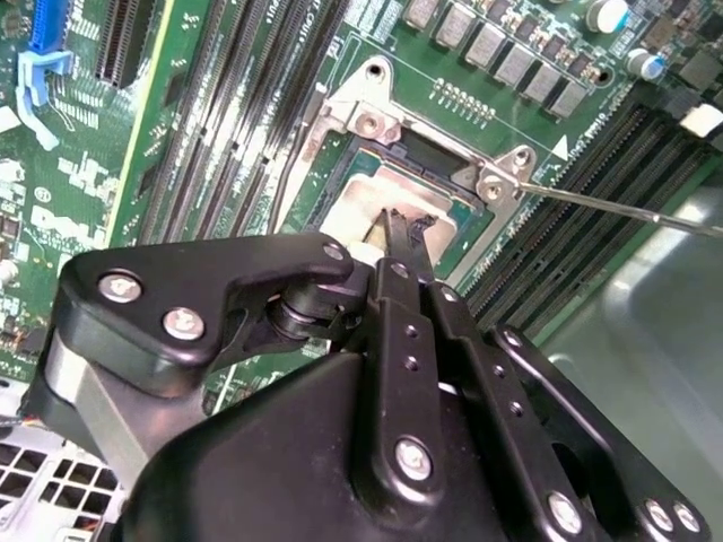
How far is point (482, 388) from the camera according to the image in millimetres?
87

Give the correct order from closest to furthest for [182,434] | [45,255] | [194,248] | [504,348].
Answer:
[182,434] < [194,248] < [504,348] < [45,255]

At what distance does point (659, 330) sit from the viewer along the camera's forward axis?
0.155 m

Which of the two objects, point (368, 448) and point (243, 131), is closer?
point (368, 448)

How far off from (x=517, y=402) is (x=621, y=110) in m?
0.106

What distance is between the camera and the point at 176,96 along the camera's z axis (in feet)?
0.412

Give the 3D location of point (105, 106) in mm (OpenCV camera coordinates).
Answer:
(-79, -50, 137)

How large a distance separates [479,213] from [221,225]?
9.1 cm

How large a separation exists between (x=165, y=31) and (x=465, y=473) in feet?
0.354

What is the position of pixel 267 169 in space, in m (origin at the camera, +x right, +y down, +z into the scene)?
(-0.031, -0.033, 0.147)

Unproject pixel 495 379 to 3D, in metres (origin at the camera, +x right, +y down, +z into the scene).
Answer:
(0.027, 0.023, 0.090)

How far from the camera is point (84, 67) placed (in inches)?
5.13

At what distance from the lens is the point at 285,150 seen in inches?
5.68

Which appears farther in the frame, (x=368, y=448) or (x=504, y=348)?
(x=504, y=348)

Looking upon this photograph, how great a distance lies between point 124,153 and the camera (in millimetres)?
145

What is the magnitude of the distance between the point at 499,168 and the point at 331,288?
0.243ft

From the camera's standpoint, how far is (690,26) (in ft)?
0.420

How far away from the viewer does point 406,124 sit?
13.6 centimetres

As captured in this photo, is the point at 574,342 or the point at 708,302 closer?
the point at 708,302

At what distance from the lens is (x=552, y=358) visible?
190mm

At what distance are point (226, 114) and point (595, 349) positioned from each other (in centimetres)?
15.9

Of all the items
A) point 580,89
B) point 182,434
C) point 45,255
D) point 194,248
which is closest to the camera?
point 182,434
